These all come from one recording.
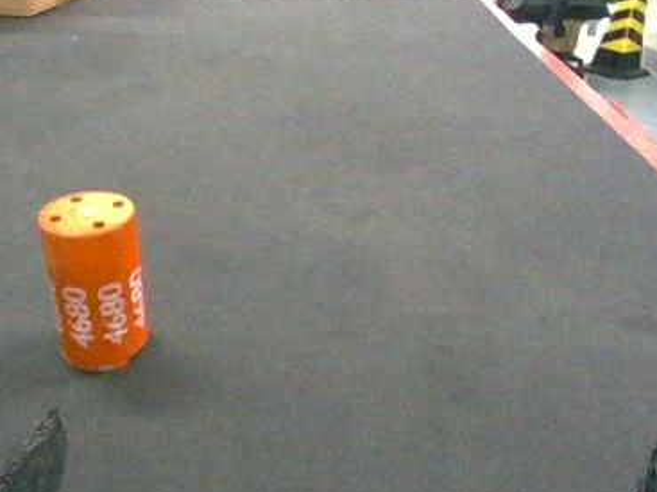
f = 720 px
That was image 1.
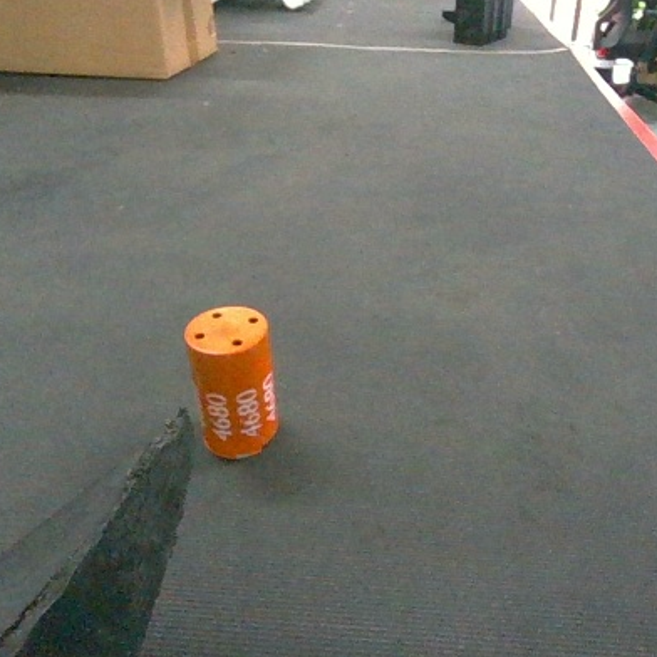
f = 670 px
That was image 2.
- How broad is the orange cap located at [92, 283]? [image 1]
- I'd put it at 4.3 cm.
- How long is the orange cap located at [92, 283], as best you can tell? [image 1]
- Somewhere around 9.0 cm.
